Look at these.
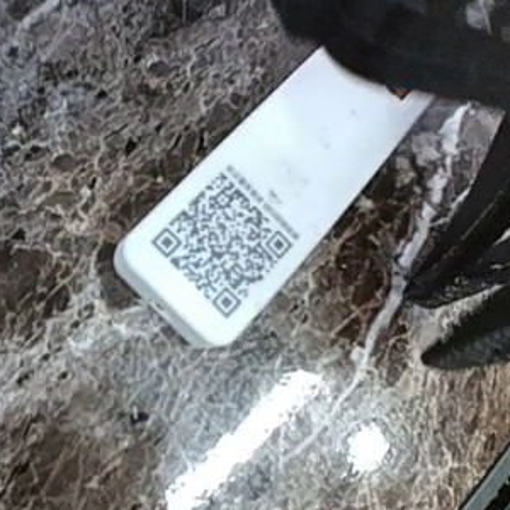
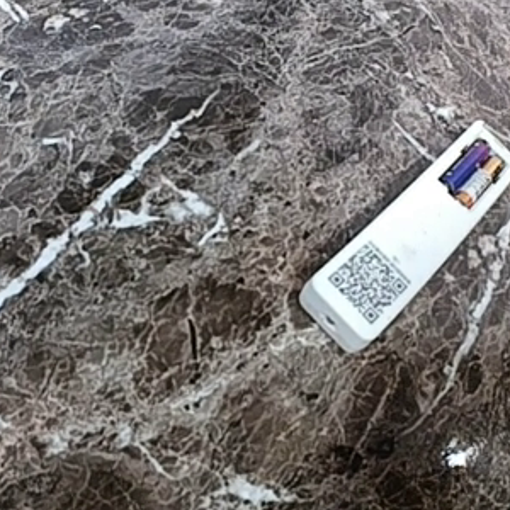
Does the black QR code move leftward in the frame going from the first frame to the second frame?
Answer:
no
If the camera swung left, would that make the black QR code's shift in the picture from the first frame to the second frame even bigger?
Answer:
yes
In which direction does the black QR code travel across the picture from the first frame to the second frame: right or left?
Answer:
right
